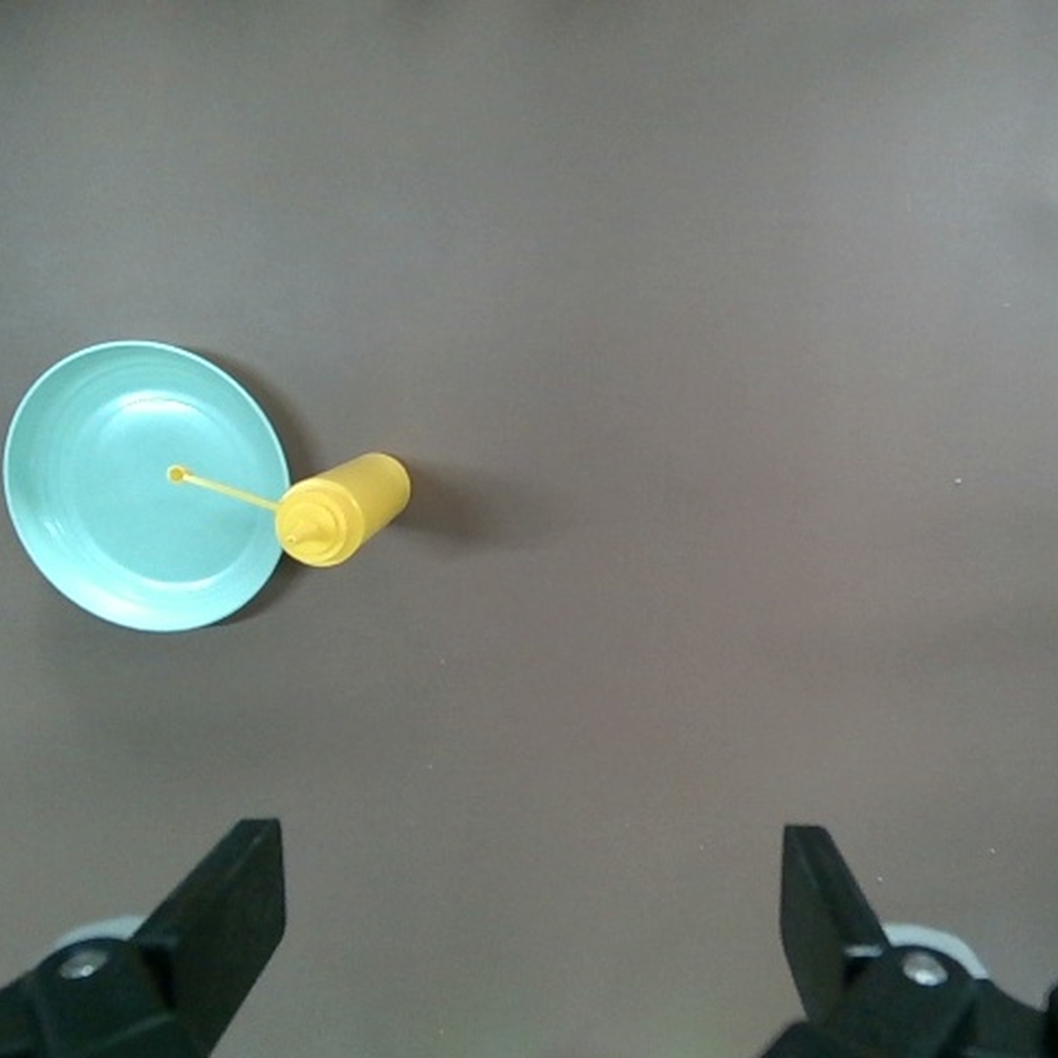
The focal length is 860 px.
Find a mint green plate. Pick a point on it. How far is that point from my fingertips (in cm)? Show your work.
Where the fingertips would meet: pixel (539, 843), depth ≈ 16.4 cm
Mint green plate: pixel (153, 552), depth ≈ 60.0 cm
Forward = object depth - fingertip depth = 60.0 - 16.4 = 43.6 cm
Right of the fingertips ≈ -30.2 cm
Down from the fingertips ≈ -4.6 cm
Distance = √(forward² + right² + down²) = √(43.6² + (-30.2)² + (-4.6)²) = 53.2 cm
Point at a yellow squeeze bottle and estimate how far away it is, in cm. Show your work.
Position in the image: (338, 508)
Edges: (315, 475), (369, 537)
Size in the image = √((369 - 315)² + (537 - 475)²) = 82 px
Actual size ≈ 4.4 cm
Depth = focal length · actual size / size in the image = 860 · 4.4 / 82 = 46.1 cm
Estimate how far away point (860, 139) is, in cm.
53.7
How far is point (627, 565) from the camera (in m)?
0.59
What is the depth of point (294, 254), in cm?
56.3
